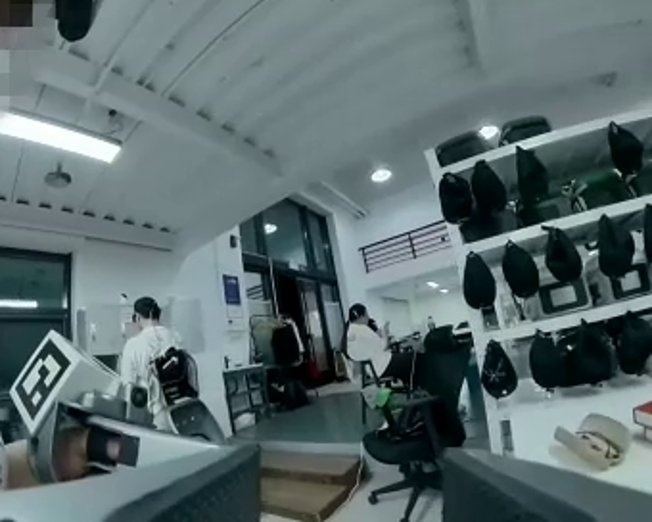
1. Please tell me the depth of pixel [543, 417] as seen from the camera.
It's roughly 0.6 m from the lens.
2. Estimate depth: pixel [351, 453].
It's about 2.0 m away.
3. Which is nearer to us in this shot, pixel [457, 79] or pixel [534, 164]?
Closer: pixel [534, 164]
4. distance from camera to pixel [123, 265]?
Maybe 2.9 m.
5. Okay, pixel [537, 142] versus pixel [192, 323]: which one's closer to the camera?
That's pixel [537, 142].
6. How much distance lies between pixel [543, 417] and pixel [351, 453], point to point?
It comes to 1.7 m.
